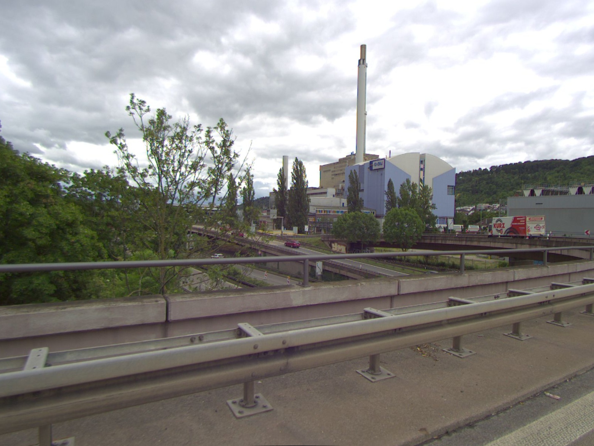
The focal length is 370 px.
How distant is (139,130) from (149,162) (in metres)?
1.16

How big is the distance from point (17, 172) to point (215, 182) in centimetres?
1221

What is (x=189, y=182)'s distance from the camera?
43.1 feet

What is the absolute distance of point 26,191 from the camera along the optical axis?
16891 mm

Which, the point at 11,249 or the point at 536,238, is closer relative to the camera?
the point at 11,249

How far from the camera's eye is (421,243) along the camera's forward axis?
7187 cm

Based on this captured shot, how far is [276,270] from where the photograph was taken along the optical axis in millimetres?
67830

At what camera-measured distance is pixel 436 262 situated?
256 ft

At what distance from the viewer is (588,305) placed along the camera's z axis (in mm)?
6818

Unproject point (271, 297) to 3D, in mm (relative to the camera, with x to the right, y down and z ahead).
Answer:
(-3147, 8881, 45195)

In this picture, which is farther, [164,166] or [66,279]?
[66,279]

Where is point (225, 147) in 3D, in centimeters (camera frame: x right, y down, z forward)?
(-205, -206, 1046)

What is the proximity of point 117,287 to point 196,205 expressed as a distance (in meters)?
6.33

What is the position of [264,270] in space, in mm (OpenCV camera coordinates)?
(-5500, 7660, 60854)

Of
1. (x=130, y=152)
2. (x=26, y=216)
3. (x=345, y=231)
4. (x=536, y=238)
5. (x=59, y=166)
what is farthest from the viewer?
(x=345, y=231)

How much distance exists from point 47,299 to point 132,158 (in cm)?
1107

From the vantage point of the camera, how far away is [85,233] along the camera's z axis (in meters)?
18.8

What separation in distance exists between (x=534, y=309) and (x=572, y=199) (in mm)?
92917

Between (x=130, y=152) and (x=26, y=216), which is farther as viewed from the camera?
(x=26, y=216)

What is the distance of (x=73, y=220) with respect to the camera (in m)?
18.4

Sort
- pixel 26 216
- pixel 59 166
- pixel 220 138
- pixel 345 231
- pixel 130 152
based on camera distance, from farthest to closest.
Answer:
pixel 345 231
pixel 59 166
pixel 26 216
pixel 220 138
pixel 130 152

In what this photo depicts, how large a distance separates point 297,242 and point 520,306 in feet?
241

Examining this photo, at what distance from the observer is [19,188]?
16.8 meters
